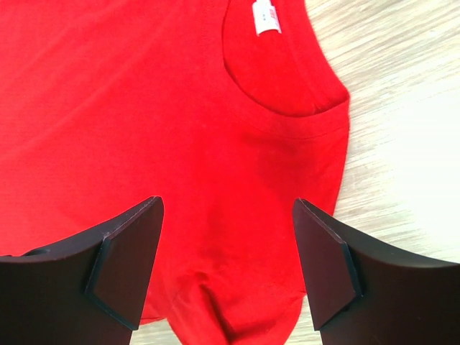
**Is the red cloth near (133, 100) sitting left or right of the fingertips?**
Left

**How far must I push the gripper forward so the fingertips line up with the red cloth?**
Approx. 17.3 cm

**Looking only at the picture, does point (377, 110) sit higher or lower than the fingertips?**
Higher

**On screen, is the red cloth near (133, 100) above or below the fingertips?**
Above

